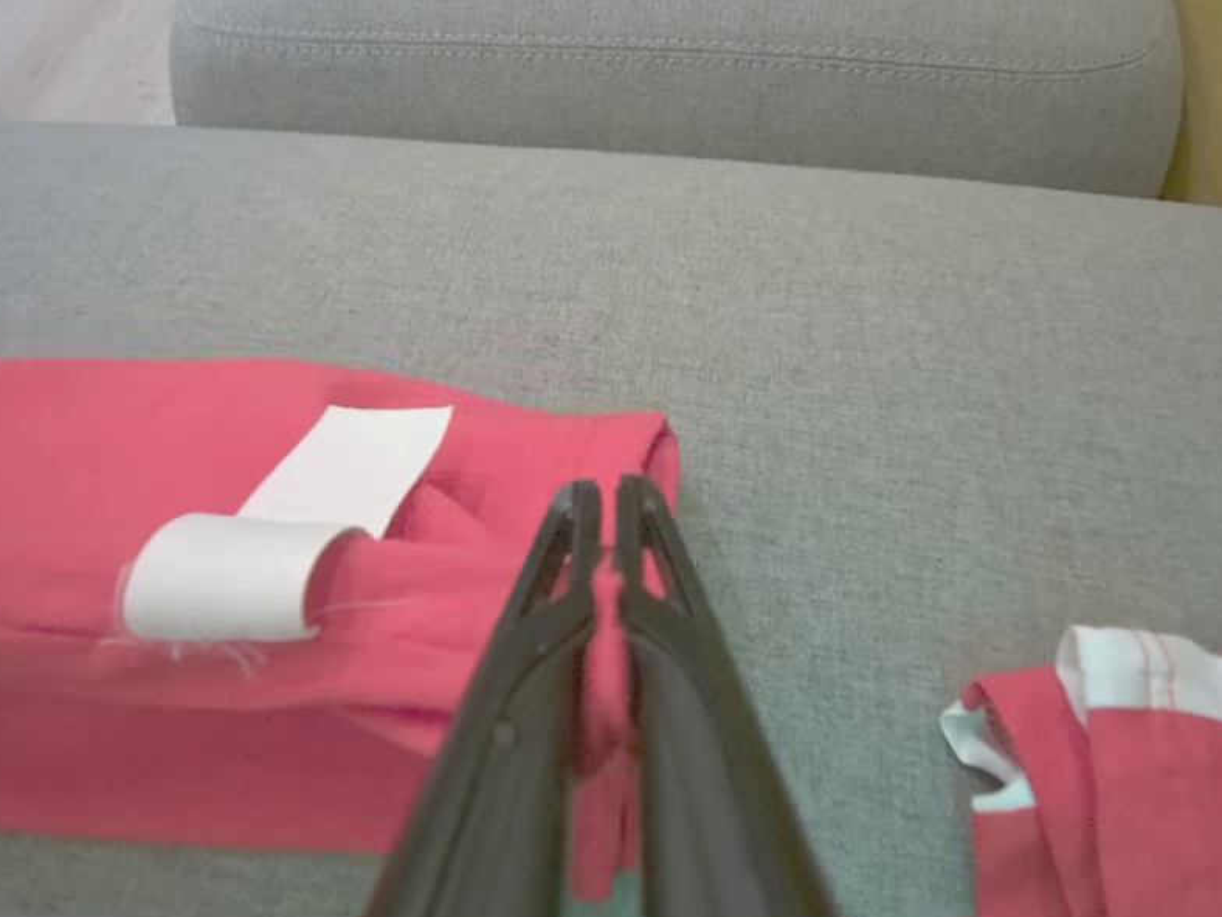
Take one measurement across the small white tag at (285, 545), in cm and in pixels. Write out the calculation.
Actual size ≈ 5.4 cm
Endpoints: (157, 638), (445, 431)
Size in the image = √((445 − 157)² + (638 − 431)²) = 355 px
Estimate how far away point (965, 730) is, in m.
0.15
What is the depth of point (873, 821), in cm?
15.0
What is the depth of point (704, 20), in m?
0.36
